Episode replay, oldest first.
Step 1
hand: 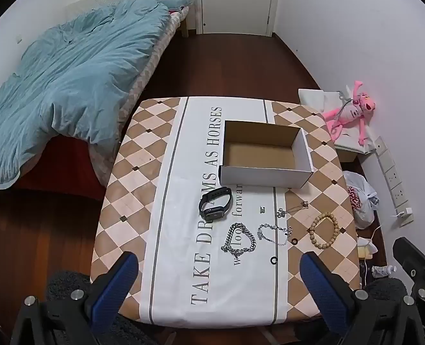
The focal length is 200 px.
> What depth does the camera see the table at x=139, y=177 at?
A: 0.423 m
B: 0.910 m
A
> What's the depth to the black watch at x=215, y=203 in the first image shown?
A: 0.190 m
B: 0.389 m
B
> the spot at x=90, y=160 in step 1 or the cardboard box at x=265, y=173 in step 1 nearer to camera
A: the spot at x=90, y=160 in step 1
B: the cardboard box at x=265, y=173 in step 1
B
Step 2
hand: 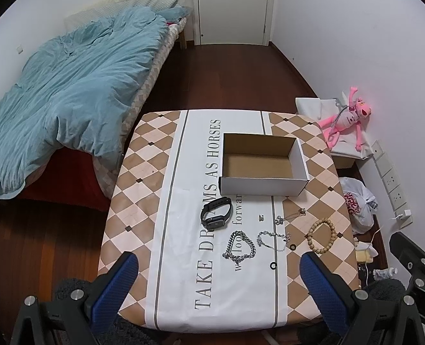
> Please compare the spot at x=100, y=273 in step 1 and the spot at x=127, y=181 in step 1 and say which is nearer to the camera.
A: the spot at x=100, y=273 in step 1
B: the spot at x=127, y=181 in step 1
A
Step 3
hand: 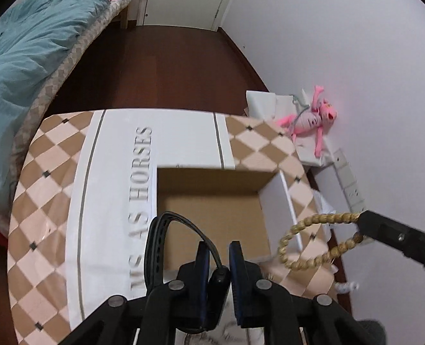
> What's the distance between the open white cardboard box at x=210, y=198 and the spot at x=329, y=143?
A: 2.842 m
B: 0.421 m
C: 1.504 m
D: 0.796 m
D
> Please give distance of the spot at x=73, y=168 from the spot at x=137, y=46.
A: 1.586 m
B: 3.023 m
A
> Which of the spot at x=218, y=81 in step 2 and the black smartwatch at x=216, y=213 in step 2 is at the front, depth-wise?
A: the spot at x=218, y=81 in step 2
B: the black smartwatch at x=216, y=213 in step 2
B
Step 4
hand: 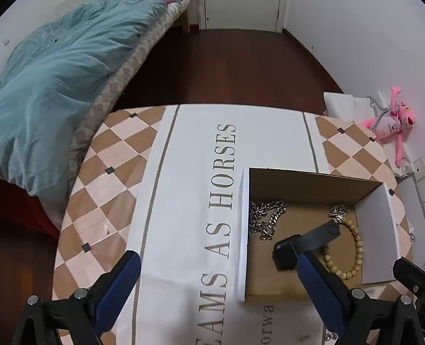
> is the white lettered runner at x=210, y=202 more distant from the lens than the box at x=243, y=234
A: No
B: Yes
B
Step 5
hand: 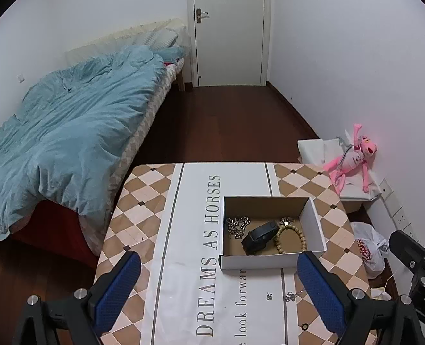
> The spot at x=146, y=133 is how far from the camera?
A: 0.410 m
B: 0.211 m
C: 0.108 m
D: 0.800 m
D
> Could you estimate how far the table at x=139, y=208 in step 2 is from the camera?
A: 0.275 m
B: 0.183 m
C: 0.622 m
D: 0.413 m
D
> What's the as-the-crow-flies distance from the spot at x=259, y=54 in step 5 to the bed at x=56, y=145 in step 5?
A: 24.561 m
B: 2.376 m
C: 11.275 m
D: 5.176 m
B
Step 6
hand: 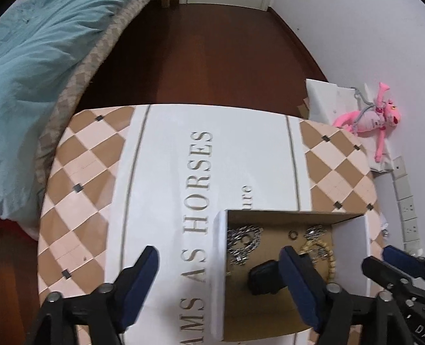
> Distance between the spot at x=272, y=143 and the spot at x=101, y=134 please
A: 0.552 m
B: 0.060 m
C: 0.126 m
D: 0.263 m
D
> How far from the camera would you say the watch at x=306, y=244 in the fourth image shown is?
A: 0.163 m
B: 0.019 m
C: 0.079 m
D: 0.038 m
A
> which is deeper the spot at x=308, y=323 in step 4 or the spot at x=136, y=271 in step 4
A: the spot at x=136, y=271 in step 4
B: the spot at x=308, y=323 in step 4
B
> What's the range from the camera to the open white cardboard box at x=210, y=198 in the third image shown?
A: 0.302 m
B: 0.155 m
A
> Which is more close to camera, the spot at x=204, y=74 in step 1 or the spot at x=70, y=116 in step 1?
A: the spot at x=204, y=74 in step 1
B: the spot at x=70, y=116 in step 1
B
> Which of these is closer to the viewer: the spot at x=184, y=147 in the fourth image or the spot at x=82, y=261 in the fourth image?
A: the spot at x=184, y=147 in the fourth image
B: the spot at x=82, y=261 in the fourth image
B
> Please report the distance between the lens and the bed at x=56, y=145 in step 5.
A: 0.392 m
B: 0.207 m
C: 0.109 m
A
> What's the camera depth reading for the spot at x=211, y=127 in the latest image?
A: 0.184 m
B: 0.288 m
B
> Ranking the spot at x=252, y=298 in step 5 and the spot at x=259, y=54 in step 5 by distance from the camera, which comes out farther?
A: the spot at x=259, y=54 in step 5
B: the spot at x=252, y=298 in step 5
A
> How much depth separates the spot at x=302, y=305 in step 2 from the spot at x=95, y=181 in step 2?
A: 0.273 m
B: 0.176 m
A
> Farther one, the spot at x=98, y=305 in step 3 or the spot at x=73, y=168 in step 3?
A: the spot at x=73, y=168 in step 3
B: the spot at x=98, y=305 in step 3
A
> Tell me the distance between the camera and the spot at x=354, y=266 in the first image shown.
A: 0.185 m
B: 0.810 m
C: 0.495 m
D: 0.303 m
D
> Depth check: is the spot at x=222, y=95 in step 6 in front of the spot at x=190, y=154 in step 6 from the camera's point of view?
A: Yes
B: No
B
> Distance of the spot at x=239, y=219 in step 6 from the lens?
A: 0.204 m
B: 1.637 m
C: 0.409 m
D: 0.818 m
A
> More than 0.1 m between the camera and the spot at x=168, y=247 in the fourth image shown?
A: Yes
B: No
A
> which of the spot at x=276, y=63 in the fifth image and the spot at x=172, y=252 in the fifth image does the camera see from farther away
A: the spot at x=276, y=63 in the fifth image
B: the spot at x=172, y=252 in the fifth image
A
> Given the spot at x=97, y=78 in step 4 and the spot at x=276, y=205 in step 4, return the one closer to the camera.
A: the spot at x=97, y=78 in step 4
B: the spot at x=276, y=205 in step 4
B
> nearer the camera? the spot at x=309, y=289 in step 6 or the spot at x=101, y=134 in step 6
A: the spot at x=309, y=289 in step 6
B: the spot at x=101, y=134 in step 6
A
